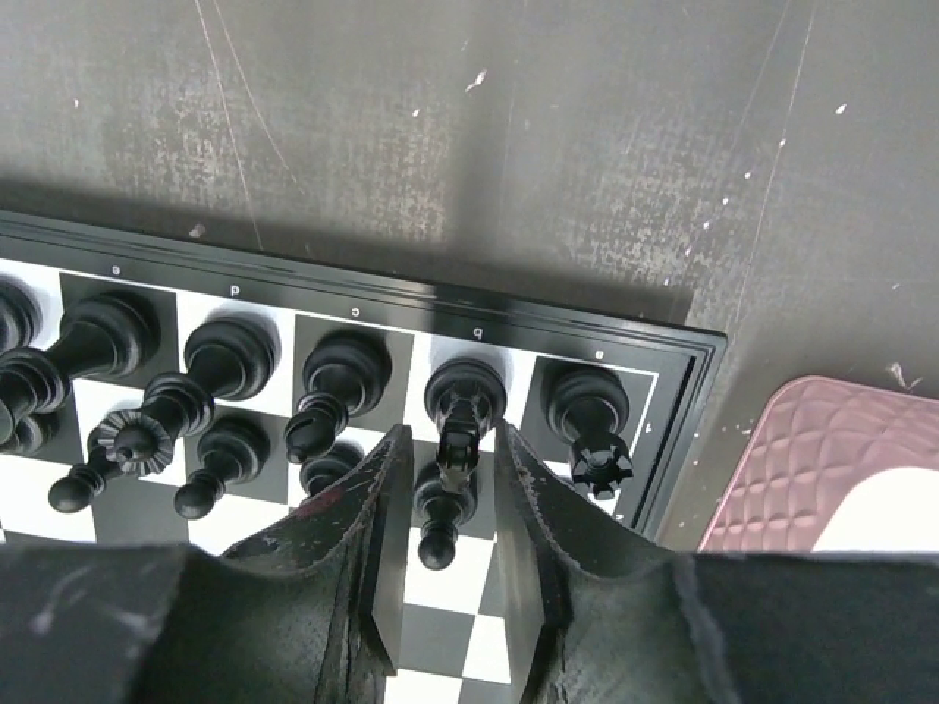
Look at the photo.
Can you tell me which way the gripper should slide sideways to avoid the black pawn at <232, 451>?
right
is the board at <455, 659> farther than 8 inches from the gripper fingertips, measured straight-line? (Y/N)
N
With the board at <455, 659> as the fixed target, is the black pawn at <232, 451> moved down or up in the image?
down
